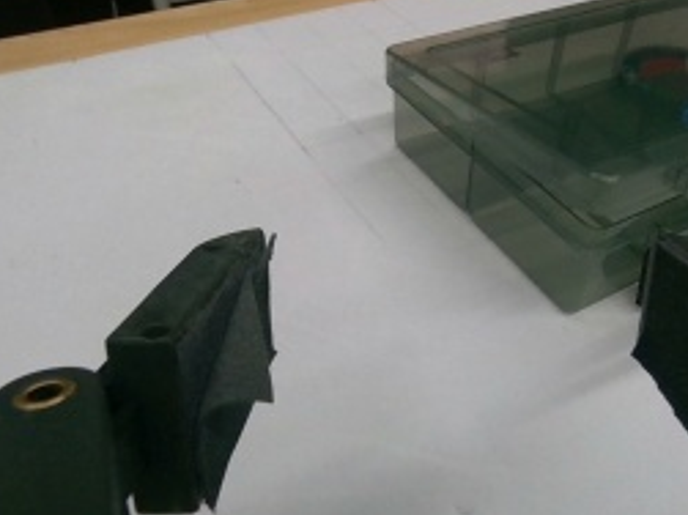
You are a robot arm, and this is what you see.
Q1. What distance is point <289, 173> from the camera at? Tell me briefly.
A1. It's roughly 271 millimeters from the lens.

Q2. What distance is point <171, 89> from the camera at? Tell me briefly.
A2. It's roughly 332 millimeters from the lens.

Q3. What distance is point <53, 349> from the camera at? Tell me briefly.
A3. It's roughly 205 millimeters from the lens.

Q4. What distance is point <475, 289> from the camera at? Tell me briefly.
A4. It's roughly 215 millimeters from the lens.

